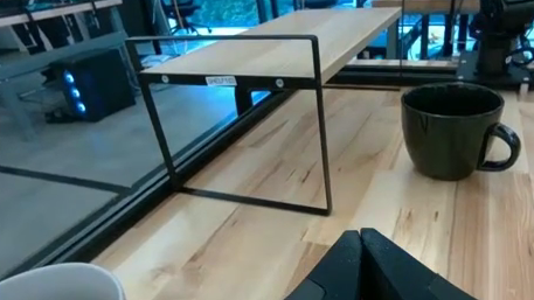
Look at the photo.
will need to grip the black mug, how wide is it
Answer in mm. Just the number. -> 101
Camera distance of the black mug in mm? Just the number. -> 394
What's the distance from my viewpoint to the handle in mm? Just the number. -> 397
